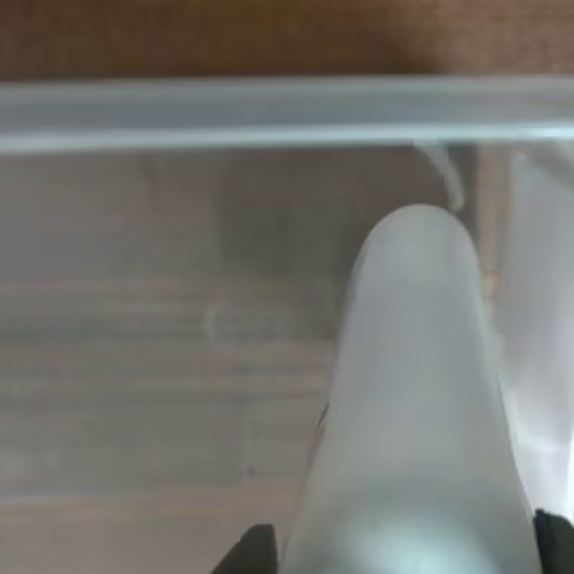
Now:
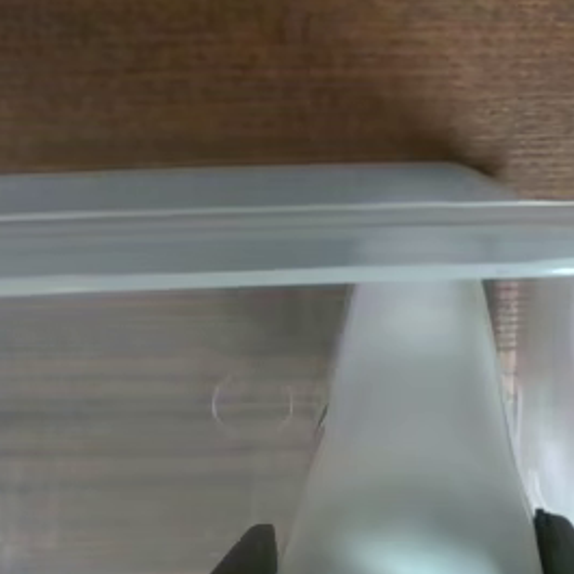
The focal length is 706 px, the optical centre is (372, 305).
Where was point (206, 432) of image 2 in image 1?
[199, 351]
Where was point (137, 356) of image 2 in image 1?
[133, 276]
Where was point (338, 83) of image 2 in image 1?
[325, 10]
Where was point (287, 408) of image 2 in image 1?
[276, 328]
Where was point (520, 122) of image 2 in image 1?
[499, 50]
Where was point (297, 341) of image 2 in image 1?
[286, 262]
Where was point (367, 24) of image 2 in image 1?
out of view
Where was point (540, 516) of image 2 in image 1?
on the gripper
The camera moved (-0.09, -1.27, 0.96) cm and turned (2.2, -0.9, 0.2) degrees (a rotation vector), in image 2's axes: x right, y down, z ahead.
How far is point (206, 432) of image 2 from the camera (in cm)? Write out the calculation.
Same point in image 1: (199, 351)
Lens distortion: small
With the camera's turn undone = (199, 351) rotated by (-2.2, 0.9, -0.2) degrees = (210, 379)
Parallax in y = 379 - 432 = -53 px
Pixels from centre = 379 - 305 = 74 px
Depth = (focal length * move down - pixels from centre * move ahead) / parallax = (706 * (-1.27) - 74 * 0.96) / (-53) = (-896.62 - 71.04) / (-53) = -967.66 / (-53) = 18.3 cm
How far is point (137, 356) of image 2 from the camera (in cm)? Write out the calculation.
Same point in image 1: (133, 276)
Lens distortion: small
With the camera's turn undone = (133, 276) rotated by (-2.2, 0.9, -0.2) degrees = (145, 304)
Parallax in y = 304 - 356 = -52 px
Pixels from centre = 304 - 305 = -1 px
Depth = (focal length * move down - pixels from centre * move ahead) / parallax = (706 * (-1.27) - (-1) * 0.96) / (-52) = (-896.62 - (-0.96)) / (-52) = -895.66 / (-52) = 17.2 cm
